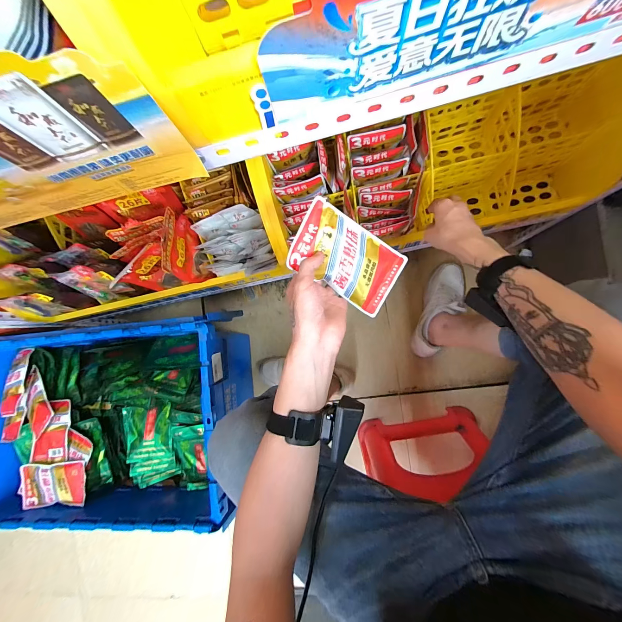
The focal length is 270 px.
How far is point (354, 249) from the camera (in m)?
0.360
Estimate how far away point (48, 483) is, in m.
0.603
